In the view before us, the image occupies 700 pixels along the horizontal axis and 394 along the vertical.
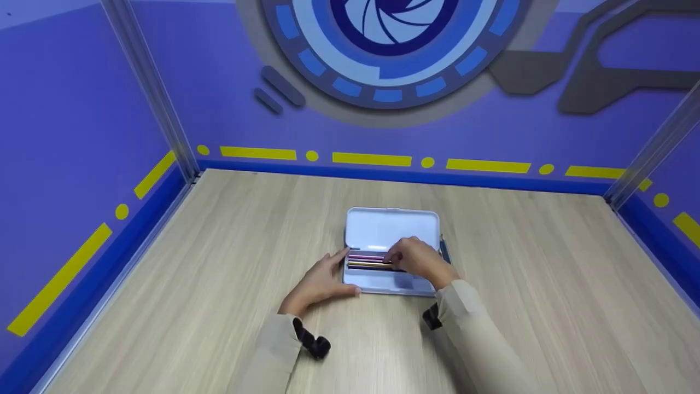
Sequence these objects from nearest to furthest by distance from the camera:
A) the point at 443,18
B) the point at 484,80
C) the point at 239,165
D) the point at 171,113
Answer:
the point at 443,18, the point at 484,80, the point at 171,113, the point at 239,165

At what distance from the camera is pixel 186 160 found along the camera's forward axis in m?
0.83

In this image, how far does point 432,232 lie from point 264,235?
380 mm

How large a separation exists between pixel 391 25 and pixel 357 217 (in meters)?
0.40

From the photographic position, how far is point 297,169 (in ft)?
2.75

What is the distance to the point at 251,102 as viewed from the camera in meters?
0.72

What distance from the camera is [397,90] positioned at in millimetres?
673

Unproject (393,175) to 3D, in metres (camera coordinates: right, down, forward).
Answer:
(0.134, -0.045, 0.818)

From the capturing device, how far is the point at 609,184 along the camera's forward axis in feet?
2.60

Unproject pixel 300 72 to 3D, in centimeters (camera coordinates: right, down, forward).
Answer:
(-10.4, -27.3, 66.1)

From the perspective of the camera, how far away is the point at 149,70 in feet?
2.16

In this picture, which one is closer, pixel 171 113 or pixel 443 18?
pixel 443 18

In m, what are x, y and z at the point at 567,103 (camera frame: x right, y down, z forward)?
(0.501, -0.199, 0.655)

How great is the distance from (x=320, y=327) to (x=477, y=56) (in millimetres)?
626

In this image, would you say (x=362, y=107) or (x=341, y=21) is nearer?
(x=341, y=21)

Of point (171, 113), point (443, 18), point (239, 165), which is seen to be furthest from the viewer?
point (239, 165)

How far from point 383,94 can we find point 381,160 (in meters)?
0.18

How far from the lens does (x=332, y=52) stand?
627 millimetres

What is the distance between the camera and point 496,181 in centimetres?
80.7

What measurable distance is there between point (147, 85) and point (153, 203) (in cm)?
28.8

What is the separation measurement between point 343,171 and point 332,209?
0.14 meters

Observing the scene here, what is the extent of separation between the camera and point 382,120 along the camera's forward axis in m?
0.73

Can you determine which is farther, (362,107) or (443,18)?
(362,107)
